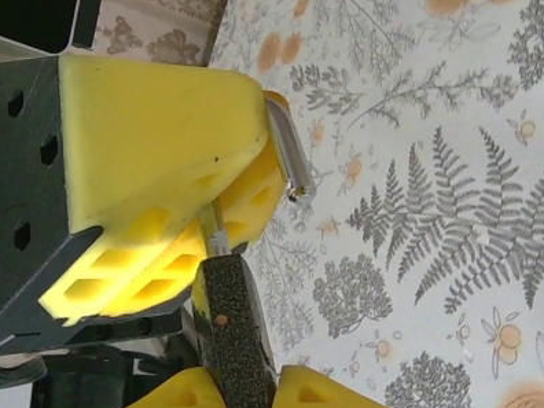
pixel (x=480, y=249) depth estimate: 276 millimetres
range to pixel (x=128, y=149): 91 millimetres
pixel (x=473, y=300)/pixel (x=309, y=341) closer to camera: pixel (x=473, y=300)
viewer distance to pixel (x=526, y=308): 250 millimetres
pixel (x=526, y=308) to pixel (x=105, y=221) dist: 220 millimetres
